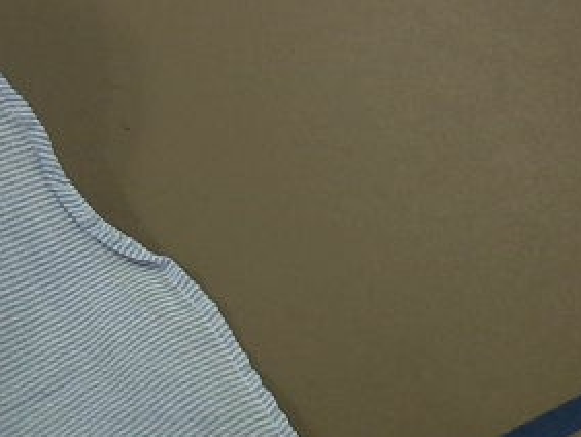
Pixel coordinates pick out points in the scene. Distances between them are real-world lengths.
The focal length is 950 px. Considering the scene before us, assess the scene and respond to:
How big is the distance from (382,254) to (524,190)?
0.174ft

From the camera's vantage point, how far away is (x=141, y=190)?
1.233ft

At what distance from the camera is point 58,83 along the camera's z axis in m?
0.411

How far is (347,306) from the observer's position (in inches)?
12.99

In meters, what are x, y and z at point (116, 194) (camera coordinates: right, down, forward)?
(-0.069, -0.009, 0.378)

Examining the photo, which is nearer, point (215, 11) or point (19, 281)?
point (19, 281)

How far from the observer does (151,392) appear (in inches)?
12.62

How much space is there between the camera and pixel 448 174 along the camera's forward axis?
13.50 inches

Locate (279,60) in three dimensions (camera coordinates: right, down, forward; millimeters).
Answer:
(-5, -62, 385)

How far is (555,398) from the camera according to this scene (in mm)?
297

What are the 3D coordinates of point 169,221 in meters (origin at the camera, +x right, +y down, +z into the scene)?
(-0.046, 0.001, 0.366)

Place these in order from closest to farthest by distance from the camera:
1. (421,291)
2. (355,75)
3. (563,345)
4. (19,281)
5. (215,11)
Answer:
1. (563,345)
2. (421,291)
3. (19,281)
4. (355,75)
5. (215,11)

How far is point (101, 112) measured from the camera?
0.398 metres

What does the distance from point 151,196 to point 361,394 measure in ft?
0.390

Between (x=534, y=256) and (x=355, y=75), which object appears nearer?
(x=534, y=256)

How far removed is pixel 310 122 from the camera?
0.368 meters

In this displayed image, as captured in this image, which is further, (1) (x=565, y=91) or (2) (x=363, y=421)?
(1) (x=565, y=91)

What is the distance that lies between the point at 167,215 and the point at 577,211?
0.491 ft

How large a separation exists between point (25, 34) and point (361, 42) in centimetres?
15.3

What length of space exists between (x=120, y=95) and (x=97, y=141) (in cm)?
2.2

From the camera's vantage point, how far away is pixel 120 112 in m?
0.396

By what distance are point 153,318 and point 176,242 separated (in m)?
0.036

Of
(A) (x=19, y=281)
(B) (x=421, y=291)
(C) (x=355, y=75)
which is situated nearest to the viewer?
(B) (x=421, y=291)
